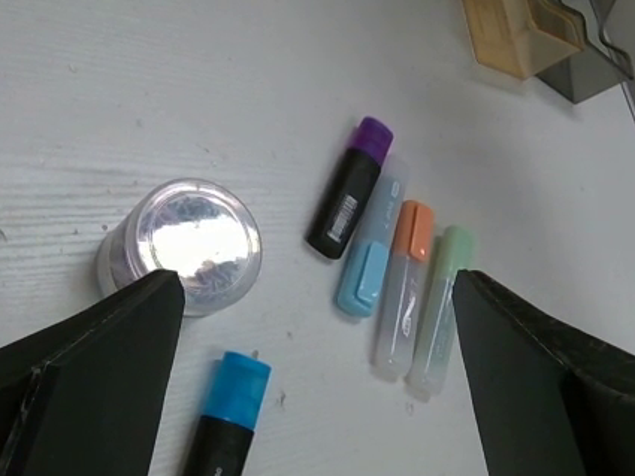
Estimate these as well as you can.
**What's the distance from my viewpoint to the grey box at (x=589, y=38)?
[A] 264 millimetres
[B] 186 millimetres
[C] 375 millimetres
[D] 533 millimetres**
[D]

**What's the distance from my viewpoint to the black purple-capped marker at (x=350, y=187)?
[A] 785 millimetres
[B] 362 millimetres**
[B]

**What's the distance from my viewpoint to the blue cap at (x=239, y=391)?
[A] 485 millimetres
[B] 160 millimetres
[C] 278 millimetres**
[C]

**What's the distance from my viewpoint to the point at (x=151, y=217)?
[A] 155 millimetres
[B] 386 millimetres
[C] 245 millimetres**
[C]

